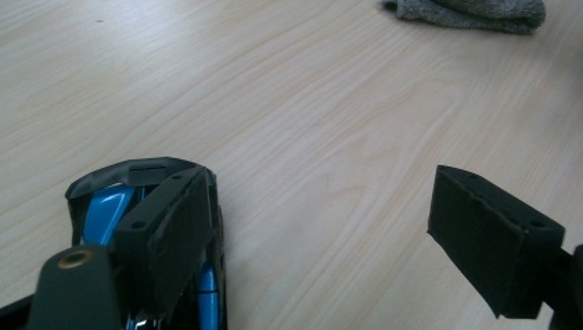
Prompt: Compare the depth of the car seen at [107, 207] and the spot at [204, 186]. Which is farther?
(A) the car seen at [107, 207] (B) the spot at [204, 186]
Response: A

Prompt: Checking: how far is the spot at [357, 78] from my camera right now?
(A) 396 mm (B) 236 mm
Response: B

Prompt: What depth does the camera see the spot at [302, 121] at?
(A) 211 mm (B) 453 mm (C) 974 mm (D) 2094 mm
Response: A

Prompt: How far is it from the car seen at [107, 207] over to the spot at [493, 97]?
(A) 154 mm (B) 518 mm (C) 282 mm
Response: C

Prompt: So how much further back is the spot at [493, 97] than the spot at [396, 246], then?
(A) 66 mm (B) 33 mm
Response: A

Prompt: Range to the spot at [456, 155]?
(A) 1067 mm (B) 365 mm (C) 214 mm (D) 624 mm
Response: C

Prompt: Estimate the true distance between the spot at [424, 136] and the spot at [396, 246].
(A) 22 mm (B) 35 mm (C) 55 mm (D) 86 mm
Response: D

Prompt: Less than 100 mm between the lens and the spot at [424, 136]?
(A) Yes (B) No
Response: B

